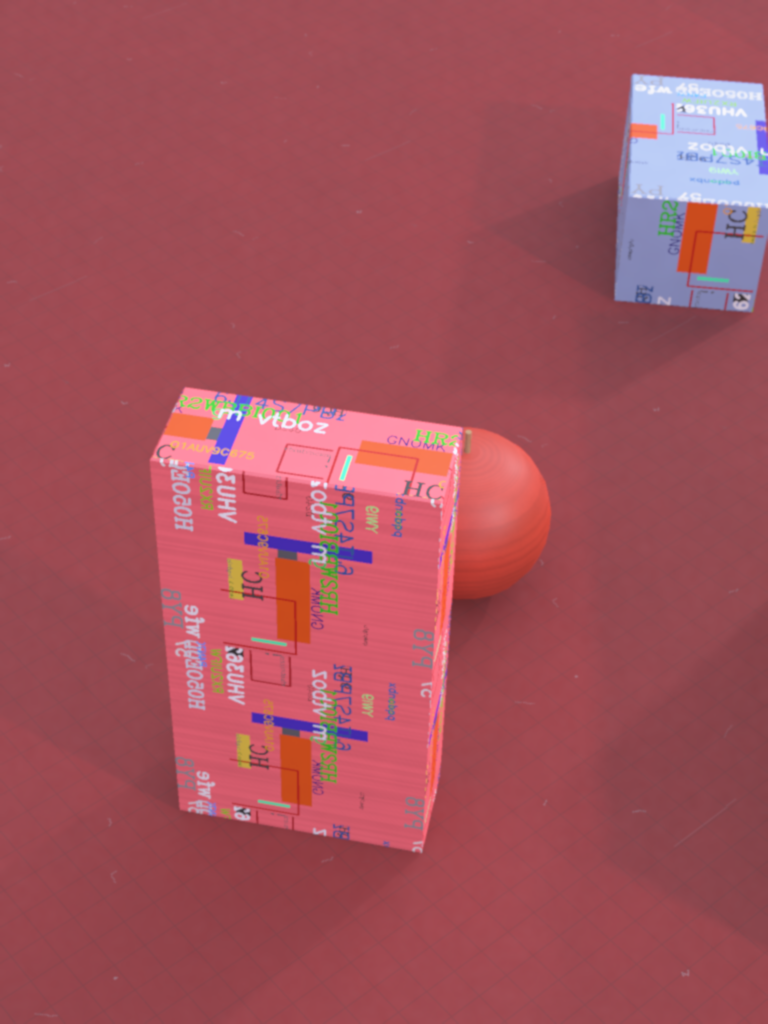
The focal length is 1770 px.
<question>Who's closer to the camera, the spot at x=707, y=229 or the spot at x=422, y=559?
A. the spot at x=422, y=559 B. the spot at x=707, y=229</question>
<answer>A. the spot at x=422, y=559</answer>
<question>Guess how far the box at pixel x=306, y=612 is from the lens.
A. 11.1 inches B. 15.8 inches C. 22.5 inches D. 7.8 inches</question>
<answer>C. 22.5 inches</answer>
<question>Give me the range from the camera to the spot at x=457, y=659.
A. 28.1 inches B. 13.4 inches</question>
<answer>A. 28.1 inches</answer>
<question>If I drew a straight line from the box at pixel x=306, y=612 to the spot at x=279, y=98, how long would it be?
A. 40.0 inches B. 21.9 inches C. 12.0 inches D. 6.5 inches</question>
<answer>B. 21.9 inches</answer>
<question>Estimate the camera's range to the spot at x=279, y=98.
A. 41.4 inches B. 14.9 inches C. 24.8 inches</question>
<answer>A. 41.4 inches</answer>
